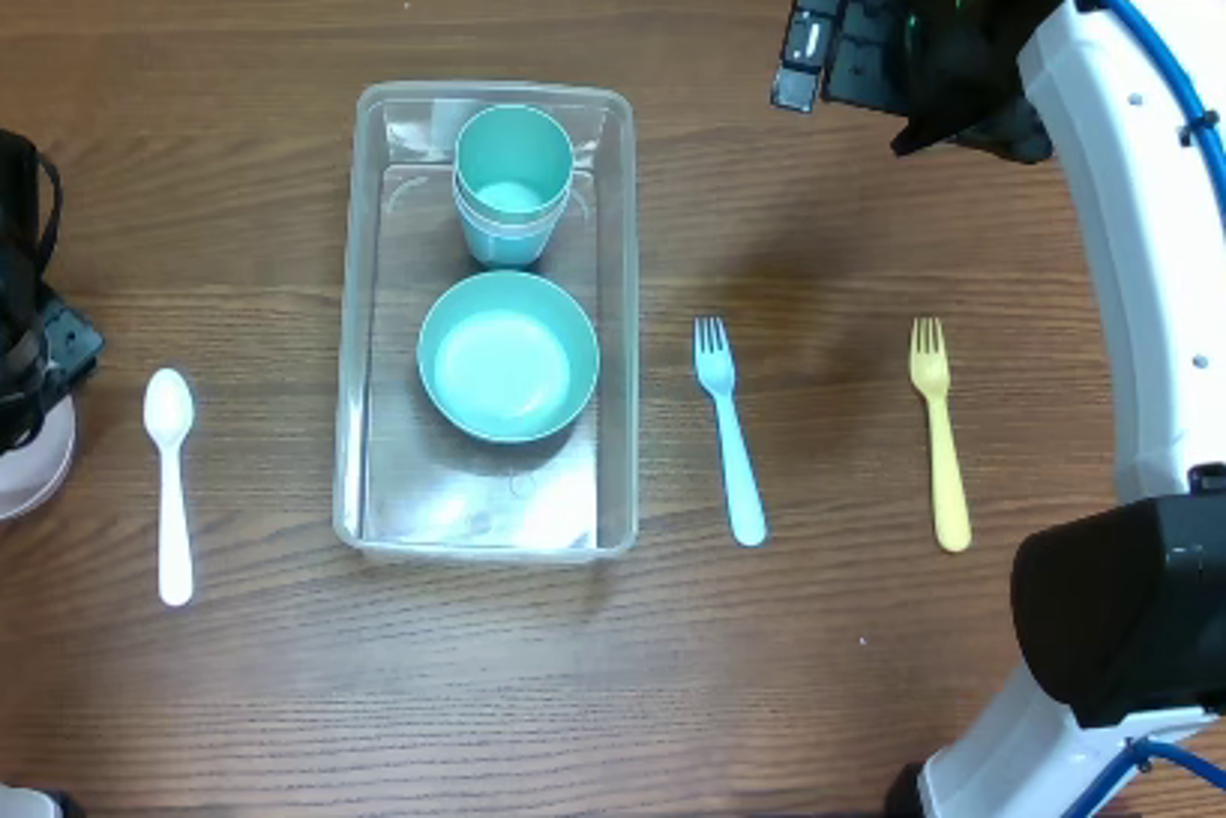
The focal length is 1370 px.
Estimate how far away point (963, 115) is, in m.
0.67
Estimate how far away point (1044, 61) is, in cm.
50.3
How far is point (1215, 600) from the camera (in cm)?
44.1
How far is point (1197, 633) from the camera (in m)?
0.46
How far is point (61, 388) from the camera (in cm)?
79.8
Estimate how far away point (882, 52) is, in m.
0.67
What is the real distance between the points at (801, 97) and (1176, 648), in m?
0.33
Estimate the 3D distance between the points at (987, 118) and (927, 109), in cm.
3.1
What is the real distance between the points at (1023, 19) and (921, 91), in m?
0.14
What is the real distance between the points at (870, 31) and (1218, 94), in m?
0.22
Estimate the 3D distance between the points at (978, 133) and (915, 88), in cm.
4.8
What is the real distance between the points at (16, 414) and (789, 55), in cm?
46.8
